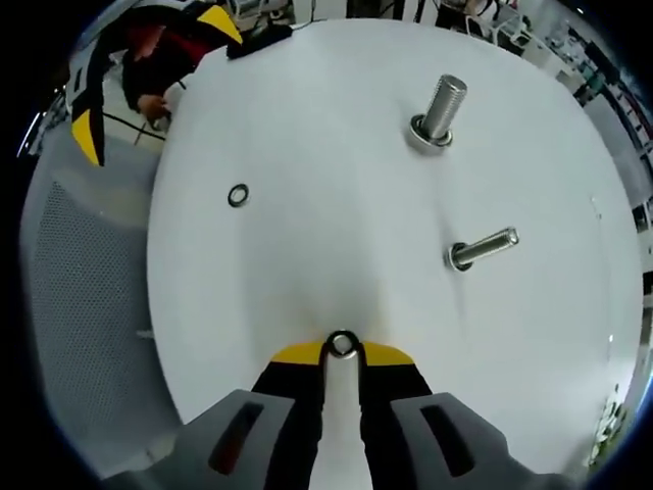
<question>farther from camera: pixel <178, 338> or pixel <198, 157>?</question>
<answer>Pixel <198, 157> is the farther one.</answer>
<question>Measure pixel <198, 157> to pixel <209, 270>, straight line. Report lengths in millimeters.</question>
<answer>Straight line: 112 millimetres.</answer>
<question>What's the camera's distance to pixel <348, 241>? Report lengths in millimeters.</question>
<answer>Its depth is about 137 millimetres.</answer>
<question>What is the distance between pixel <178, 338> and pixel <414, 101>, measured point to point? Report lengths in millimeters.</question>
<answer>I'd say 297 millimetres.</answer>
